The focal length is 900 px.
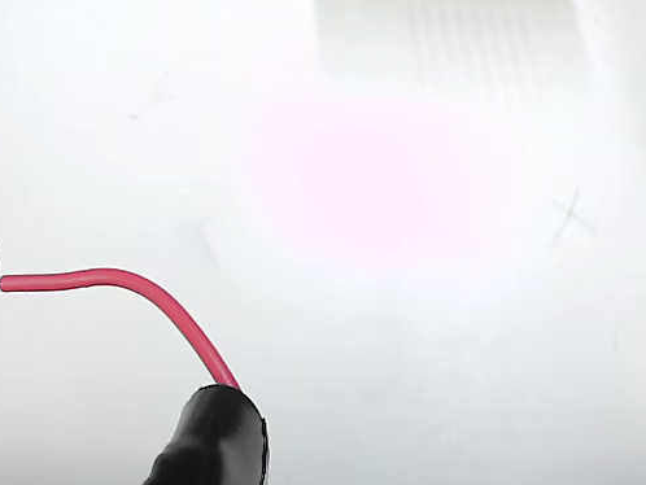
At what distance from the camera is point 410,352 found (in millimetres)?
236

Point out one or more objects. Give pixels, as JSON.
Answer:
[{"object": "red wire", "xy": [140, 283]}, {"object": "black sleeve", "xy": [206, 463]}]

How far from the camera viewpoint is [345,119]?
0.864 ft

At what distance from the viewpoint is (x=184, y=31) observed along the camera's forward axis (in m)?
0.274

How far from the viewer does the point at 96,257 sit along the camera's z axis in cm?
24.3

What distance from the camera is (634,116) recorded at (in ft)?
0.889

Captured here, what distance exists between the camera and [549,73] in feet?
0.901

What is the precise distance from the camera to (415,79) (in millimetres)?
270

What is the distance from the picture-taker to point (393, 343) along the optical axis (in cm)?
23.7

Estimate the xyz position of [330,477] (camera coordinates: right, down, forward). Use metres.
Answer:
(0.002, 0.060, 0.221)

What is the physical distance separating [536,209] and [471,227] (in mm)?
21

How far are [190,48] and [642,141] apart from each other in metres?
0.146

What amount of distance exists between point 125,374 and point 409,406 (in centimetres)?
7.5

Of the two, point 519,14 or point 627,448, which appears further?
point 519,14

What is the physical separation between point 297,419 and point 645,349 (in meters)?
0.100

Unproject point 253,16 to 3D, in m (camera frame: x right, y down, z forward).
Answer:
(-0.022, -0.072, 0.277)

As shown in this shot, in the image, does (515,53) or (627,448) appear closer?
(627,448)

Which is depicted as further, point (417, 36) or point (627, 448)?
point (417, 36)
